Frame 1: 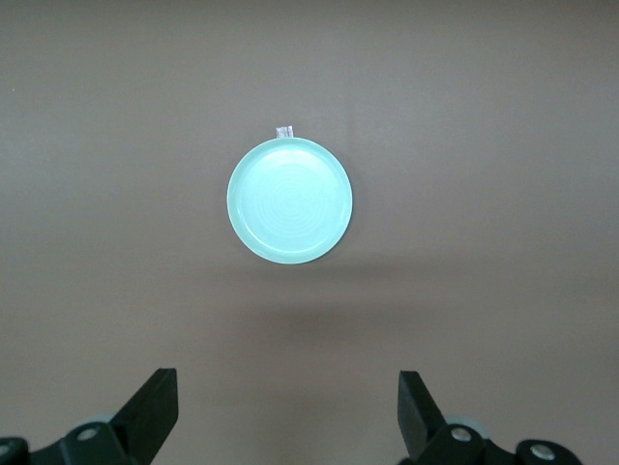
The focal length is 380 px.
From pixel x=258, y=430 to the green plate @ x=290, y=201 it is 38.0 centimeters.
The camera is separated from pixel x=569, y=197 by 53.5 centimeters.
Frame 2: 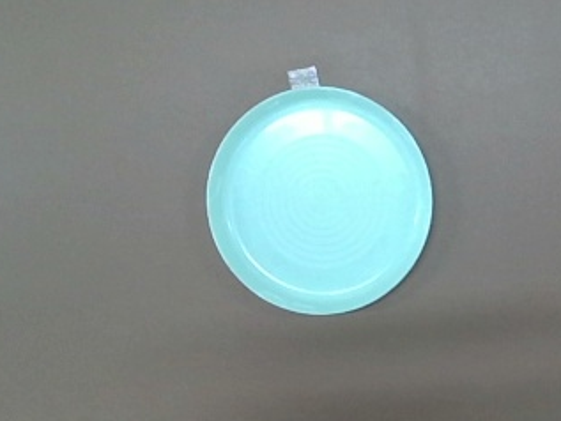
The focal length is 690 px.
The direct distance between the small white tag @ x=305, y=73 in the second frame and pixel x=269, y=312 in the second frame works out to 20.2 centimeters.
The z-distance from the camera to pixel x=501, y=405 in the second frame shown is 55.1 centimeters.
